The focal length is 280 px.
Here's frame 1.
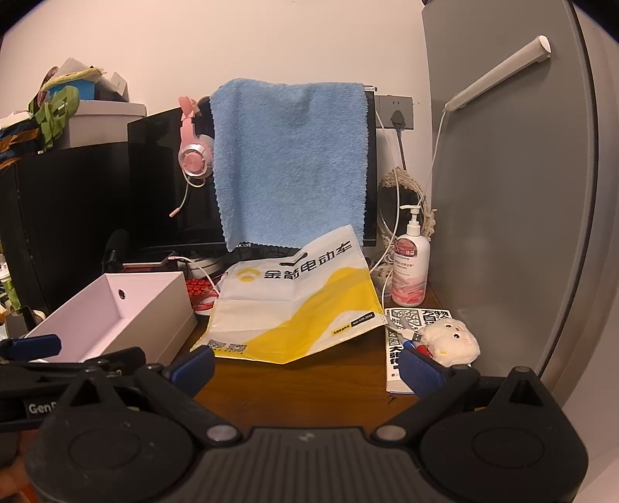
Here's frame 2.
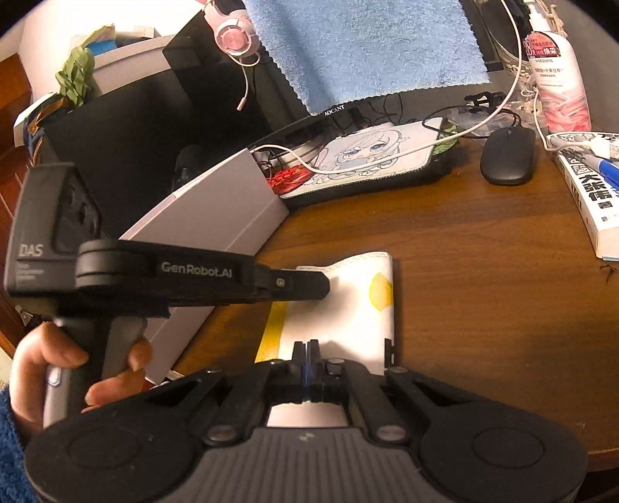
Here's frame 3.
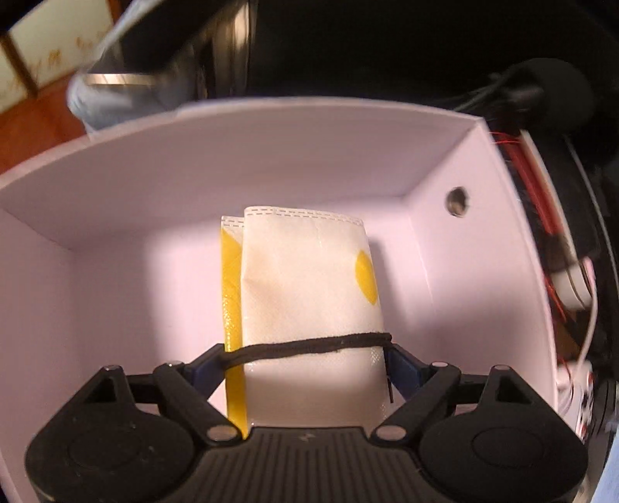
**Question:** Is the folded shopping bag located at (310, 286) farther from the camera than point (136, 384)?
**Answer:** yes

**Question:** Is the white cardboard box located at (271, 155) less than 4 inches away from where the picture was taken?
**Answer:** no

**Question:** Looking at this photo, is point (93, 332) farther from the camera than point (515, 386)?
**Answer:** yes

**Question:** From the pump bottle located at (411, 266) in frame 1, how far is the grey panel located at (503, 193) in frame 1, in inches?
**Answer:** 9.5 inches

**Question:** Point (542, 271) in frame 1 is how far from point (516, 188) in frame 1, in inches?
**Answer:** 4.2 inches

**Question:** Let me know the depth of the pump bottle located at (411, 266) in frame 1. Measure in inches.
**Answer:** 20.1 inches

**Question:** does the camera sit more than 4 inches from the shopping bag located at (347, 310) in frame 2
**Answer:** yes

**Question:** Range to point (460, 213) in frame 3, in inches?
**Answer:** 7.0 inches

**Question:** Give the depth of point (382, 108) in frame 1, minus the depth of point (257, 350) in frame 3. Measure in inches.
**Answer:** 19.5 inches

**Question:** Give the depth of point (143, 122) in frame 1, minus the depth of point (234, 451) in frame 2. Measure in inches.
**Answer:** 19.7 inches

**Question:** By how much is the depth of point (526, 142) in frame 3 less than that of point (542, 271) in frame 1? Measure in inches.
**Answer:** 2.5 inches

